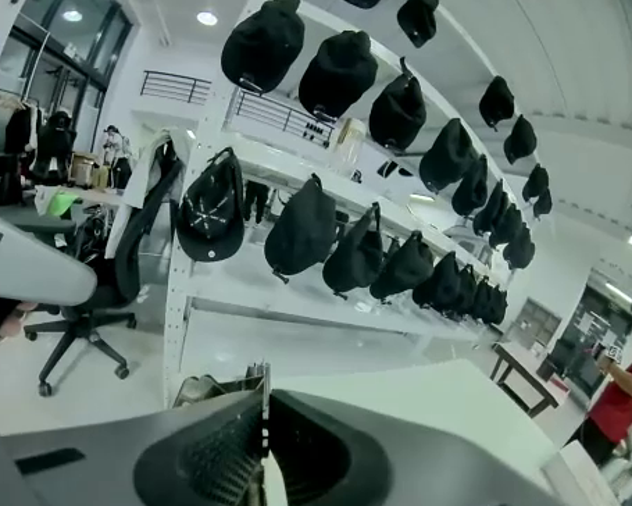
Need depth of point [159, 138] from the camera. Roughly is fine.
Around 586 mm
Which sits further from the lens, point [313, 300] or point [307, 170]?
Point [313, 300]
What distance separates point [392, 148] from the camera? Roughly is fine.
Around 597 mm
Depth reading at point [370, 359]? Roughly is fine.
Around 1447 mm
How far back from the lens is point [345, 277]? Roughly is fine.
Around 593 mm
How far from the camera would you say point [106, 413] is? Roughly is fine.
Around 463 mm
